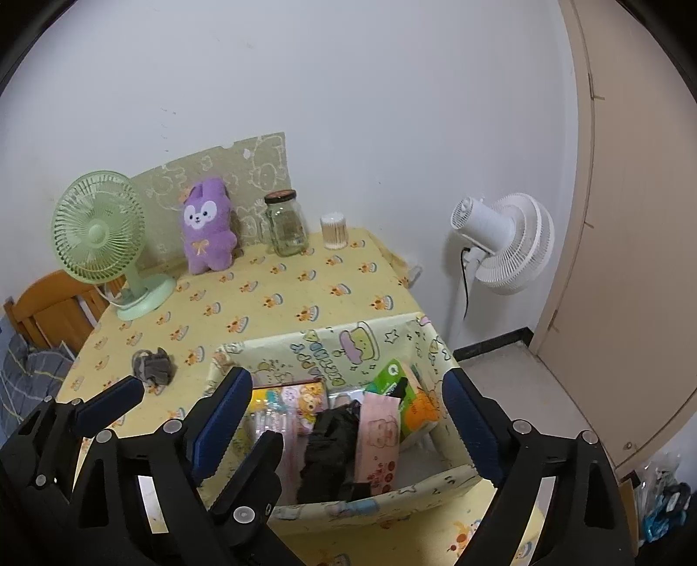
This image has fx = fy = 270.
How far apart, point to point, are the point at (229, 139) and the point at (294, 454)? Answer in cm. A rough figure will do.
Around 65 cm.
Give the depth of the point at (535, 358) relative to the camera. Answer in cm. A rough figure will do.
Around 113 cm.
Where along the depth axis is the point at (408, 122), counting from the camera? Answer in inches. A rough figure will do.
Around 22 in.
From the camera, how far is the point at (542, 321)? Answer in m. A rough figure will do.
Around 1.06 m.
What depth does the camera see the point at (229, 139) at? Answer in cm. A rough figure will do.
Around 52 cm.
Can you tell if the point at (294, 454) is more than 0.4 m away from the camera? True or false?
False.
